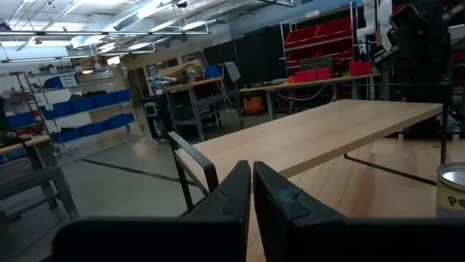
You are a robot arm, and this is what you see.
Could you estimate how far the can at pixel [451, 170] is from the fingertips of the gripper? 29.9 centimetres
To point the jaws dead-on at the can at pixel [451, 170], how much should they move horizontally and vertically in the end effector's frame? right 24.7 centimetres; down 8.0 centimetres
